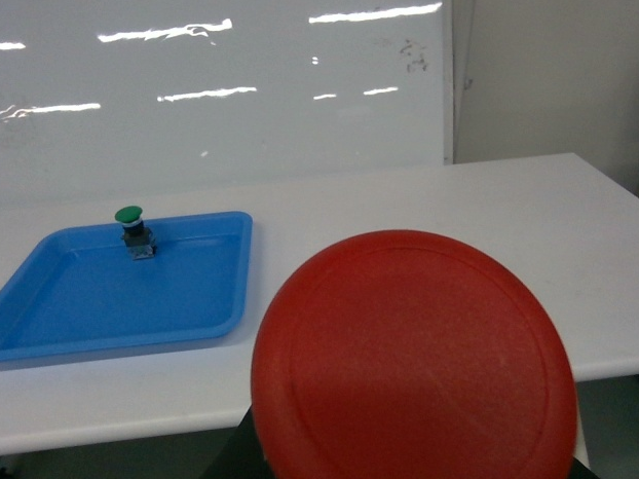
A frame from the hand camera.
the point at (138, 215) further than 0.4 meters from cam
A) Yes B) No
A
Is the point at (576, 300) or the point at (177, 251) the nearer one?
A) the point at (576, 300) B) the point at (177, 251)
A
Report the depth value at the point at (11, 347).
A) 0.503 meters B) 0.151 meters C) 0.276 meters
A
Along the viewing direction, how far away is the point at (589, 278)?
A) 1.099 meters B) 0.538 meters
B
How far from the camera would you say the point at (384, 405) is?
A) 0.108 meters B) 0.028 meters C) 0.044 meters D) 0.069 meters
D
